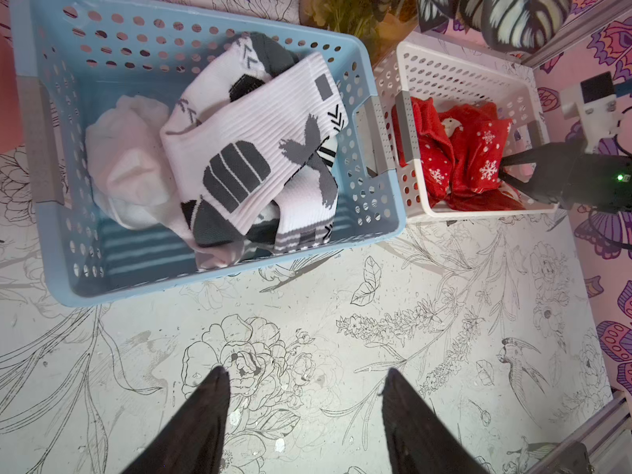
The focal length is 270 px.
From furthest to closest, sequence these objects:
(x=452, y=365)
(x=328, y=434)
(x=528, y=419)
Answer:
(x=528, y=419), (x=452, y=365), (x=328, y=434)

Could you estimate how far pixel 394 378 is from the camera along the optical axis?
0.088 metres

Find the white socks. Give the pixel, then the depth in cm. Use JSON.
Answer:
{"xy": [248, 164], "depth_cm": 22.5}

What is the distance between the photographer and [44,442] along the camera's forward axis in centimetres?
20.4

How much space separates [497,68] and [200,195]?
0.676 metres

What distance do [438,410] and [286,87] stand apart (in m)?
0.428

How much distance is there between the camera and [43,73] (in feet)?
0.570

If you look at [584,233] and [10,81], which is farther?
[584,233]

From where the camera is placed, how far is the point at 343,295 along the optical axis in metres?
0.337

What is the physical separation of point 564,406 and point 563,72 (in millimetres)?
668

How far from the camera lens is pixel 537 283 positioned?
1.717ft

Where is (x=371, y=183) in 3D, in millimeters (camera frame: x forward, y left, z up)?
(312, -64, 59)

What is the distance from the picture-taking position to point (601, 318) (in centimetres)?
61.2

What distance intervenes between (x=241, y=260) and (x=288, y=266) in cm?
8.2

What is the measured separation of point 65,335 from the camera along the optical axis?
0.218 meters

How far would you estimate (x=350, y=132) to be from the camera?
326mm

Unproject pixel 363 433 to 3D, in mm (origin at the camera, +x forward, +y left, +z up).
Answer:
(322, -56, -219)

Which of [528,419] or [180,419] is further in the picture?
[528,419]
